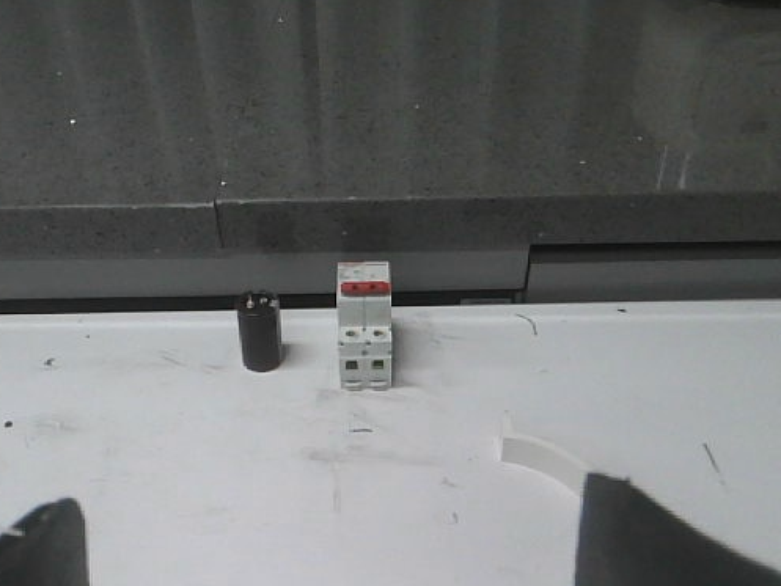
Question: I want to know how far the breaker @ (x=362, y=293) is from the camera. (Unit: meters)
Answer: Roughly 0.492 m from the viewpoint.

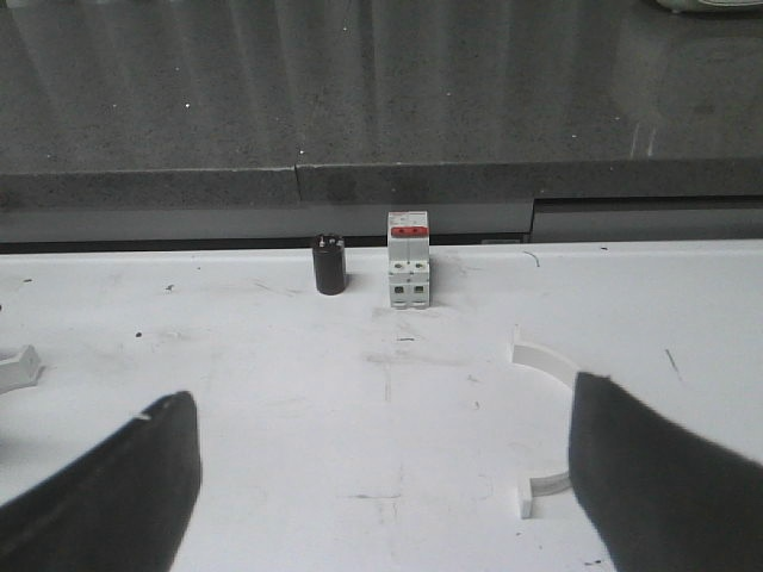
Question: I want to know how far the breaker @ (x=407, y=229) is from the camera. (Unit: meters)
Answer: Roughly 0.497 m from the viewpoint.

